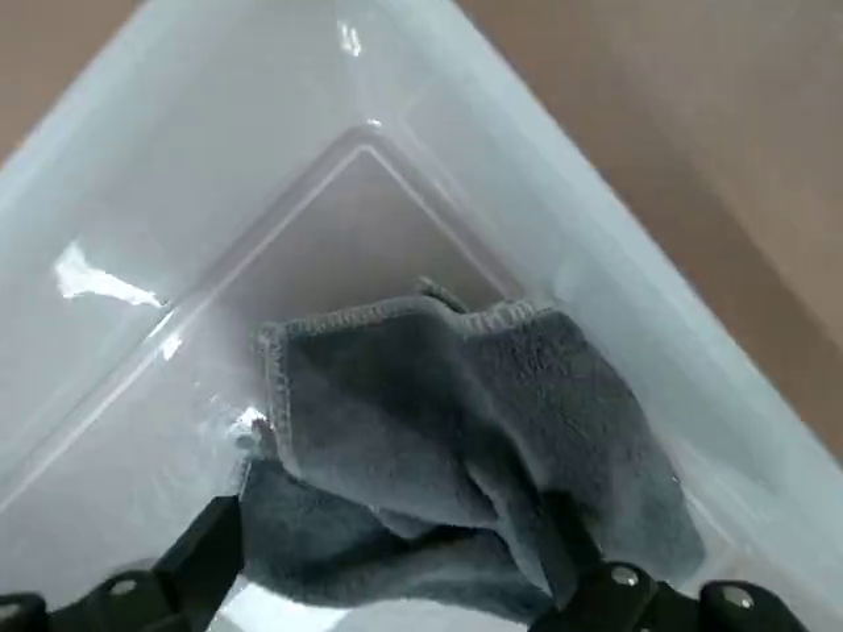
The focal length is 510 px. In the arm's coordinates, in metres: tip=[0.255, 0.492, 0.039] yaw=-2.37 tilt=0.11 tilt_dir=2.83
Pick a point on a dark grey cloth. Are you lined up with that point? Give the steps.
Dark grey cloth: at (455, 454)
Going straight down, the gripper lands at: (395, 496)
Offset right in the image ≈ 0.018 m
Offset up in the image ≈ 0.014 m
Image right, in the arm's axes = (cos(yaw), sin(yaw)) = (cos(-2.37), sin(-2.37)) = (-0.717, -0.697)
Image up, in the arm's axes = (-sin(yaw), cos(yaw)) = (0.697, -0.717)
Move = offset right × image right + offset up × image up = 0.018 × (-0.717, -0.697) + 0.014 × (0.697, -0.717) = (-0.003, -0.023) m
Target = tip + move = (0.255, 0.492) + (-0.003, -0.023) = (0.252, 0.469) m
Length of the move = √((-0.003)² + (-0.023)²) = 0.023 m
Lined up (within 0.02 m)? 0.023 ≥ 0.02, so no
